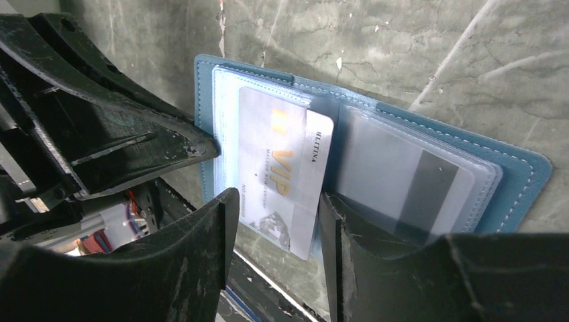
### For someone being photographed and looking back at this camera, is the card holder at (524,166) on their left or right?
Left

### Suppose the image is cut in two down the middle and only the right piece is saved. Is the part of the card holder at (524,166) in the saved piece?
Yes

